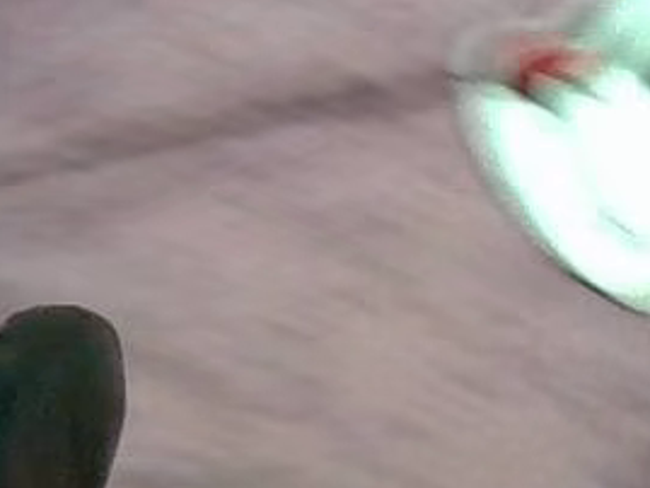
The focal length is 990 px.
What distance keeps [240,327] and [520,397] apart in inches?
1.64

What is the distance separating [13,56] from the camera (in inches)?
7.57

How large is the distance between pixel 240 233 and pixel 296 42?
0.123ft

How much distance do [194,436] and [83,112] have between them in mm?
69

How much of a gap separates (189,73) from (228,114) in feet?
0.042

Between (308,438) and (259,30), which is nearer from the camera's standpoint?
(308,438)

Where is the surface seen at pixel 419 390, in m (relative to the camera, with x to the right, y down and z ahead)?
(0.013, 0.020, 0.132)

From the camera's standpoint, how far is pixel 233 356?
140 millimetres

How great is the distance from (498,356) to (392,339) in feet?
0.049

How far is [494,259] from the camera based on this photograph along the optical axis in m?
0.140

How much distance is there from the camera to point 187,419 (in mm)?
136

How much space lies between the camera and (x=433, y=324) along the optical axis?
0.137 m

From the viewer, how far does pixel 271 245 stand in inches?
5.89

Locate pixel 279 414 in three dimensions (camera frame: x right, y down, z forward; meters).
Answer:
(-0.006, 0.023, 0.134)

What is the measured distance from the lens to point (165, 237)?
15.6 cm

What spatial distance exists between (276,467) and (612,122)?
0.235ft

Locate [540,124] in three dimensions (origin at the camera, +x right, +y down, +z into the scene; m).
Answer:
(0.033, -0.018, 0.151)

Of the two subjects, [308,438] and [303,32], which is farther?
[303,32]

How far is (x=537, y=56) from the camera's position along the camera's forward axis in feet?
0.513

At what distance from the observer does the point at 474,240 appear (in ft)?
0.468
